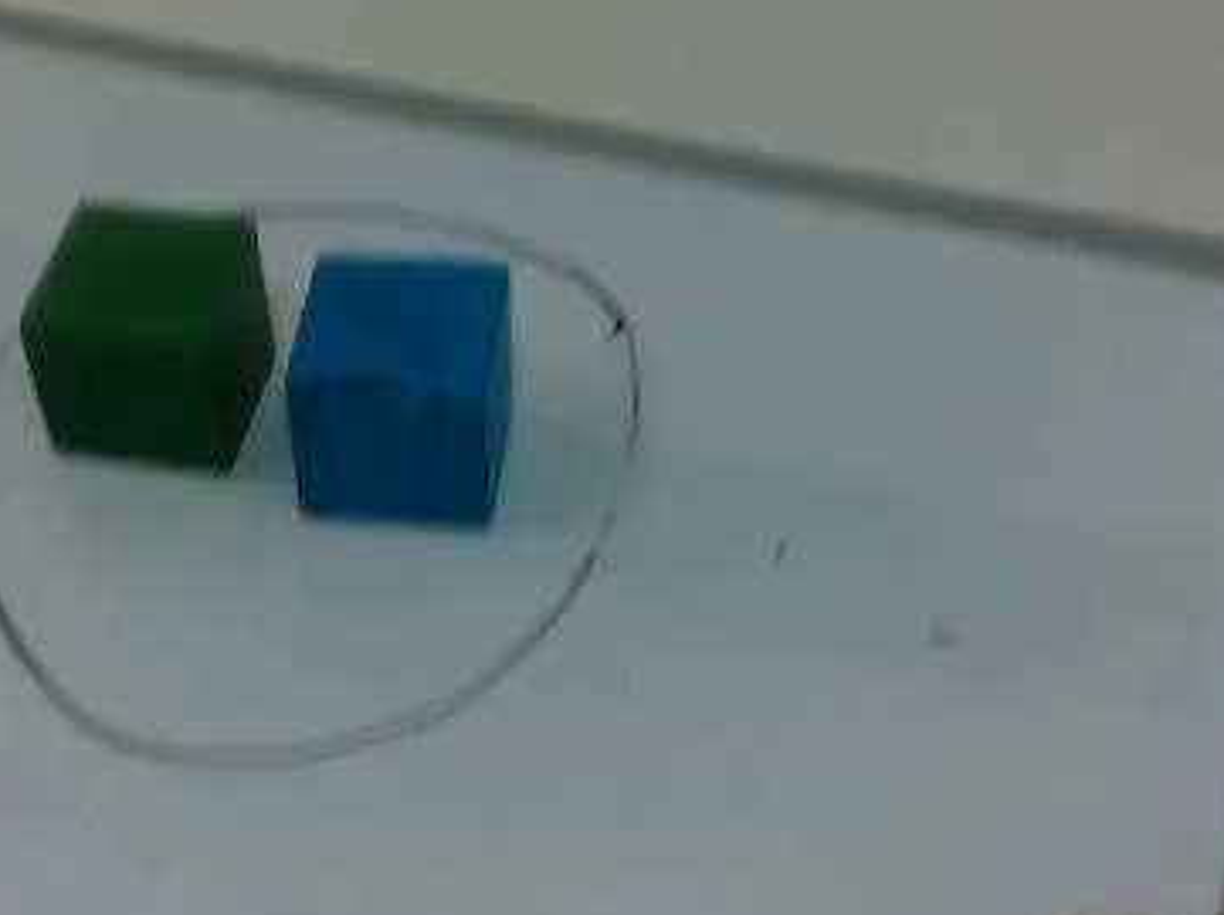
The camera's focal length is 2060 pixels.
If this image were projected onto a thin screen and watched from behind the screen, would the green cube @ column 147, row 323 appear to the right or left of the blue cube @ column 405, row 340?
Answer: right
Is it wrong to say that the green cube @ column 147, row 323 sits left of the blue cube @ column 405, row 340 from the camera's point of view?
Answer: no
